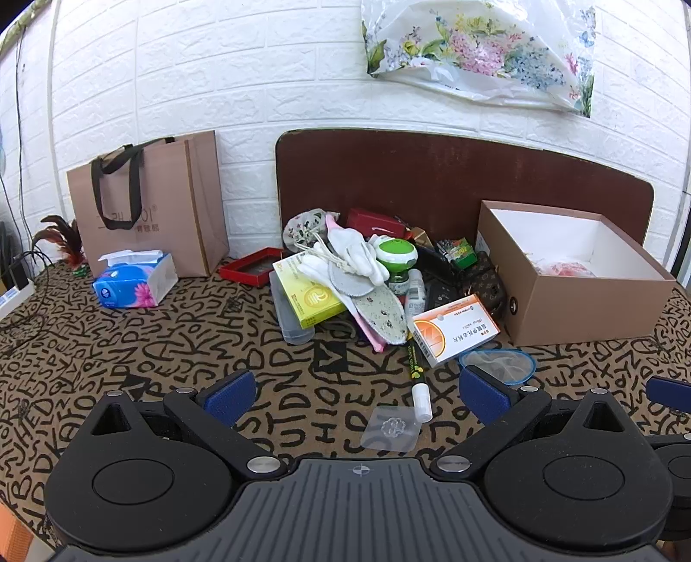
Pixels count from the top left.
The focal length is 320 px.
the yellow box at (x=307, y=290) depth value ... 416mm
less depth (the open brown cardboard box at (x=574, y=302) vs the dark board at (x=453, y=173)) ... the open brown cardboard box
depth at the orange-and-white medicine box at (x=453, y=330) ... 393mm
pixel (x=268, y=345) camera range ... 410mm
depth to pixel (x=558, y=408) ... 81mm
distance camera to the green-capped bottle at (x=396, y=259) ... 444mm
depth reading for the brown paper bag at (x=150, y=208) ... 476mm
